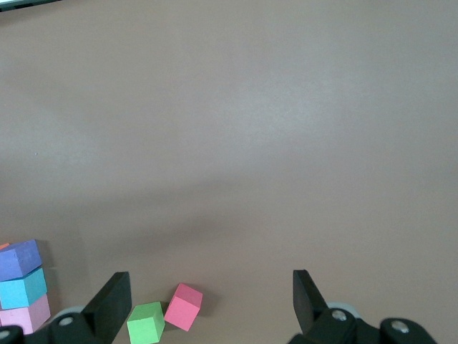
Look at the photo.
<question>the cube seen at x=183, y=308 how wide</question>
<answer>59 millimetres</answer>
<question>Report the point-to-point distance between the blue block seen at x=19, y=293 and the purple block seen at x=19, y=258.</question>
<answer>74 millimetres</answer>
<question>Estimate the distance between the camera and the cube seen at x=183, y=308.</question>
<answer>582 millimetres</answer>
